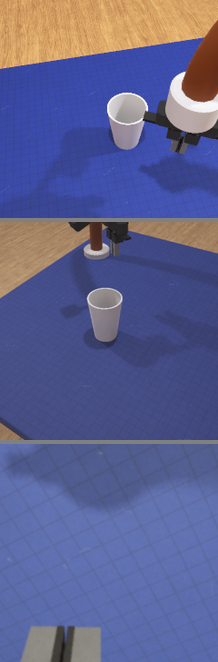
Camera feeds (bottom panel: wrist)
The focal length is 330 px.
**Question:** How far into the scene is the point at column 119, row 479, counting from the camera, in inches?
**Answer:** about 9.2 inches

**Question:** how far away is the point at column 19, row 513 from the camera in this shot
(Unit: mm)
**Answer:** about 247 millimetres

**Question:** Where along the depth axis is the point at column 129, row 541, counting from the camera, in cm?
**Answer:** about 25.9 centimetres

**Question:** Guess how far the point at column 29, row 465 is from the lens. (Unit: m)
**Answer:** about 0.230 metres

